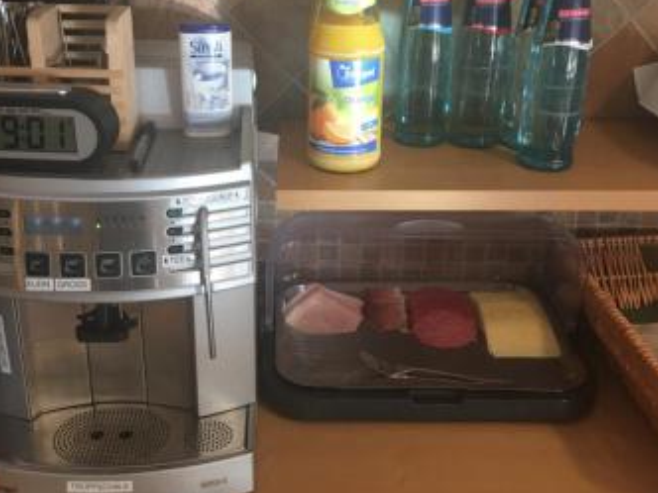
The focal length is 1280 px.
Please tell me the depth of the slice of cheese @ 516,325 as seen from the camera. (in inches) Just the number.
64.1
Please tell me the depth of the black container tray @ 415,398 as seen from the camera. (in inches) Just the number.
60.5
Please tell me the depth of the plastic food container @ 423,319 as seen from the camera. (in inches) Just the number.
64.7
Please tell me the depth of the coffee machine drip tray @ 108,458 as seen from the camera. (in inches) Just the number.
54.7
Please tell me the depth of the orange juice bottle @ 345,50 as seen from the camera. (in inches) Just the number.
55.7
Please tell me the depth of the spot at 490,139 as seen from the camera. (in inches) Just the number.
63.2
